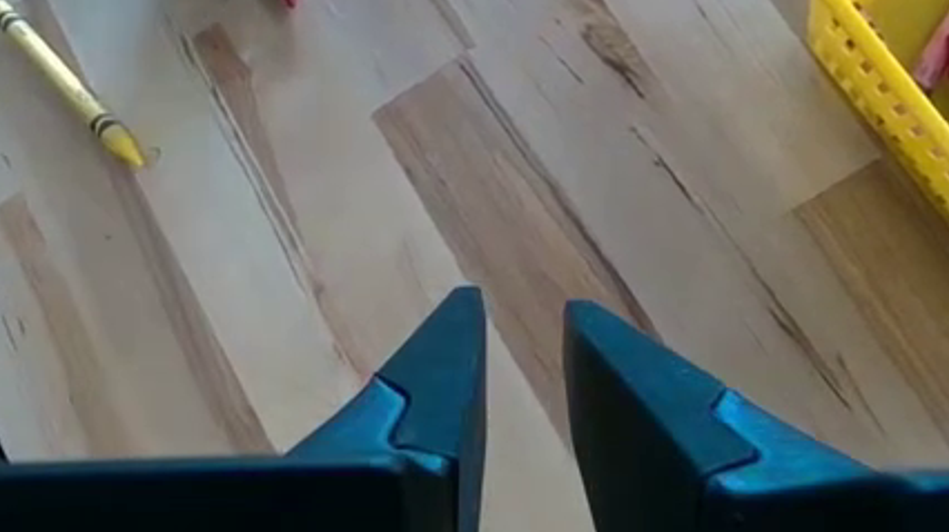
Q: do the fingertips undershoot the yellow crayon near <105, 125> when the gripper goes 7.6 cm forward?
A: Yes
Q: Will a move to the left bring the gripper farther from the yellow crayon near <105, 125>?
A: No
